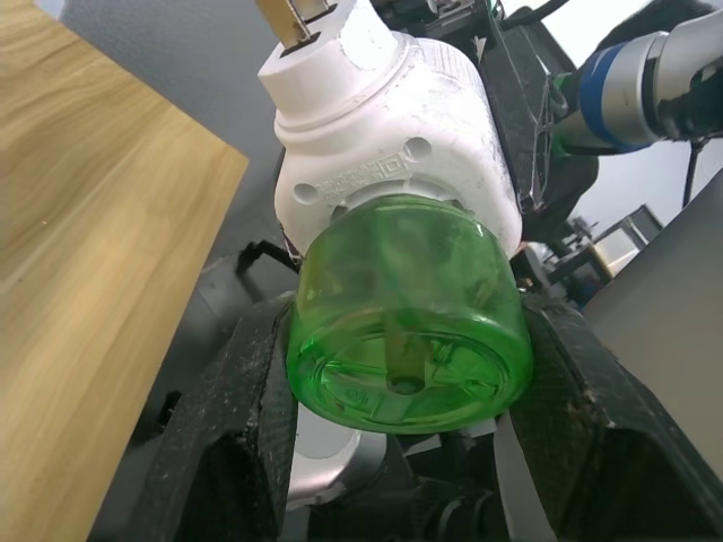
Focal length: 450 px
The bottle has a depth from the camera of 67 millimeters.
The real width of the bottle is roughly 39 millimeters.
